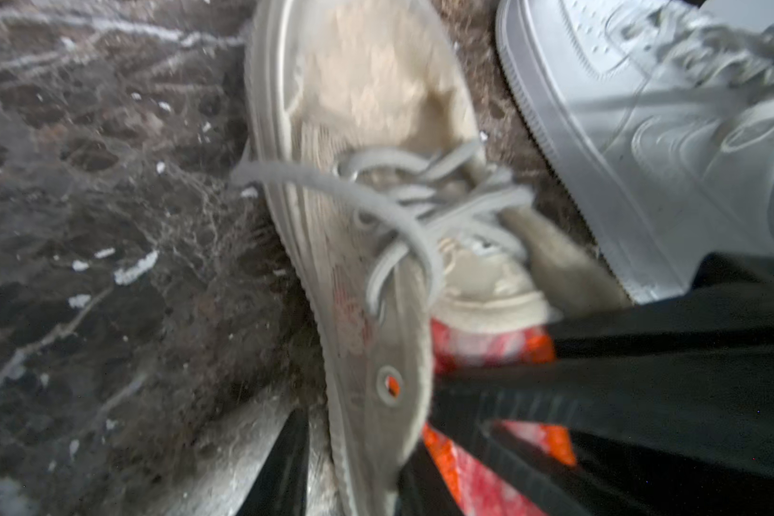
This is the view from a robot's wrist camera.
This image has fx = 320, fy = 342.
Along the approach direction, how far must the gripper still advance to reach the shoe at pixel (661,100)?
Approx. 16.3cm.
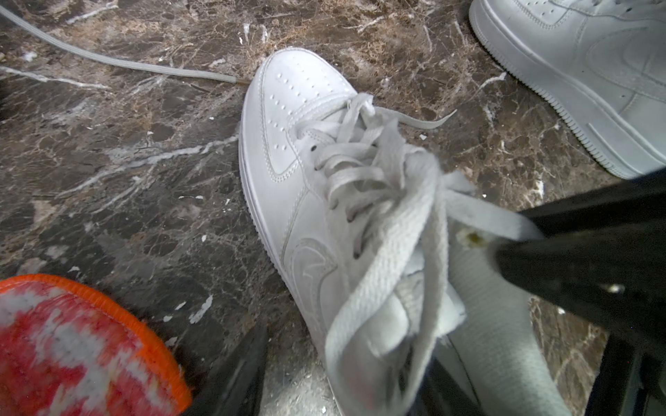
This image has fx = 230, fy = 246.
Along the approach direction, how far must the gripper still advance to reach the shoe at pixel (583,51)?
Approx. 21.7cm.
